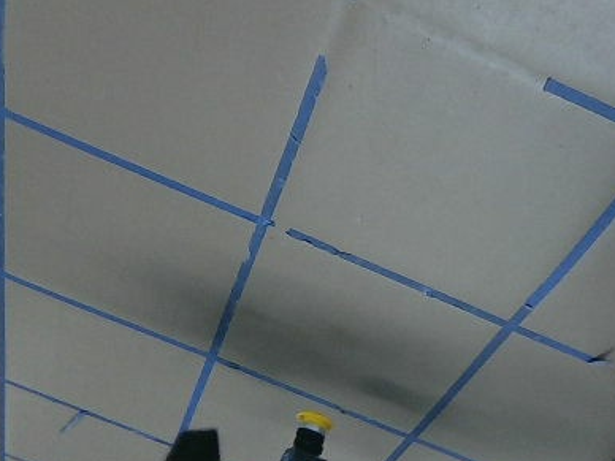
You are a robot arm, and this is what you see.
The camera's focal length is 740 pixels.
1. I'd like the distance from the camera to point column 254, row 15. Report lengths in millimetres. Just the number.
502
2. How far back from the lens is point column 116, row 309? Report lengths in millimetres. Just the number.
814
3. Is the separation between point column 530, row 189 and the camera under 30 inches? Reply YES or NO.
YES.
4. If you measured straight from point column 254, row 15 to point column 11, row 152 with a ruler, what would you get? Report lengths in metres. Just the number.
0.294
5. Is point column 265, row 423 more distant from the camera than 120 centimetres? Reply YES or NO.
NO.
